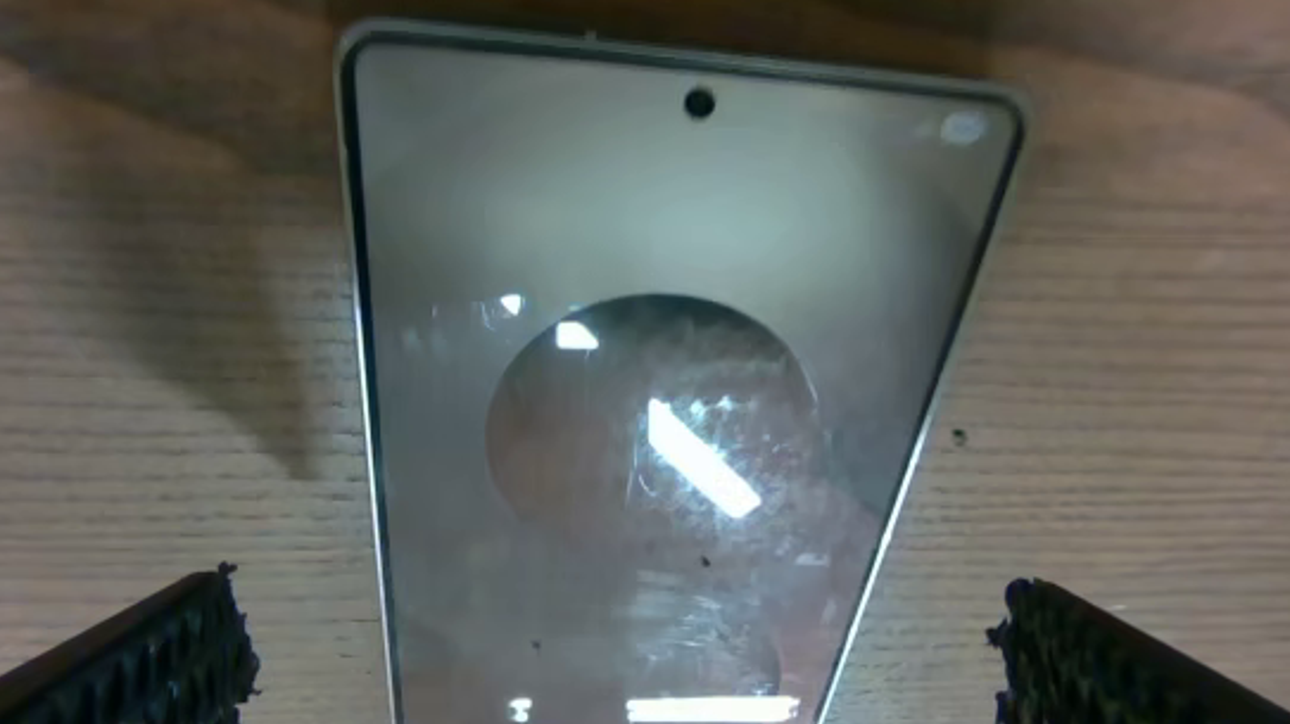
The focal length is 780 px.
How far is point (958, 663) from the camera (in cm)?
15.5
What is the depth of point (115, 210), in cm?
9.5
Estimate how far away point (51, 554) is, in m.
0.120
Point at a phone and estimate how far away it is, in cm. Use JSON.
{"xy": [671, 229], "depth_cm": 9.6}
